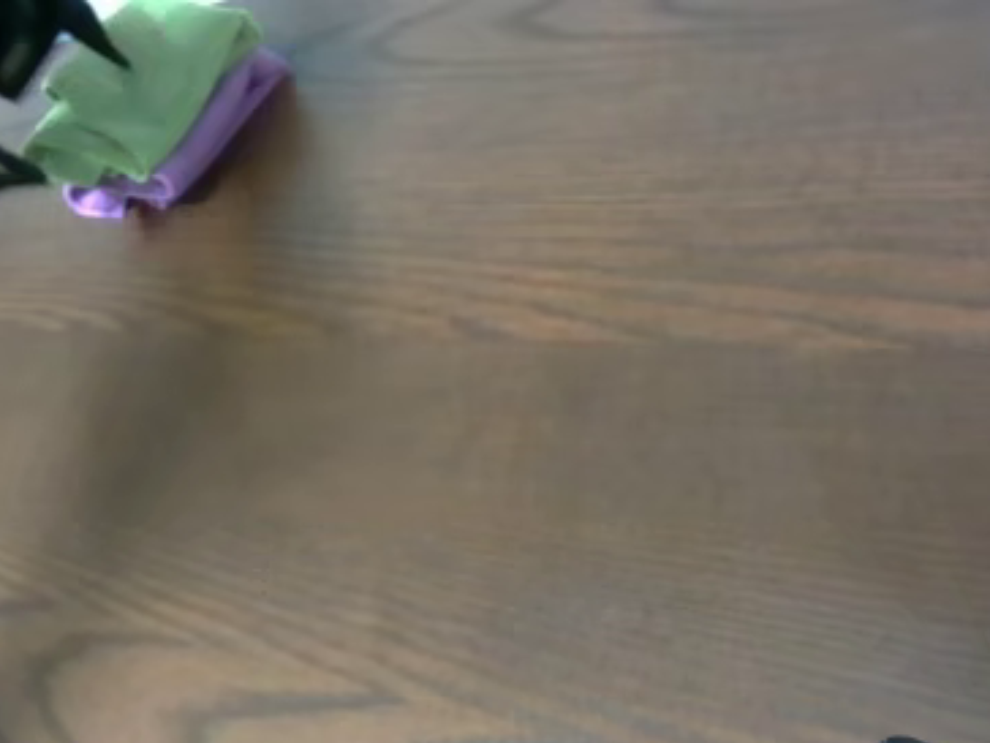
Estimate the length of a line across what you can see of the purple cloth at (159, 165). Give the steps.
Real size ≈ 17.8 cm
Edges: (87, 217), (286, 74)
Size in pixels = √((286 - 87)² + (217 - 74)²) = 245 px
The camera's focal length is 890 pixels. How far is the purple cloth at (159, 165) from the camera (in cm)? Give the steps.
Depth = focal length × real size / size in pixels = 890 × 17.8 / 245 = 64.7 cm
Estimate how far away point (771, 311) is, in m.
0.372
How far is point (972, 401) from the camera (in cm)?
31.8
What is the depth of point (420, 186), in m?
0.512
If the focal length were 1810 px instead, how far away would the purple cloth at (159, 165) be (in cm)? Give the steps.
Depth = focal length × real size / size in pixels = 1810 × 17.8 / 245 = 131.5 cm
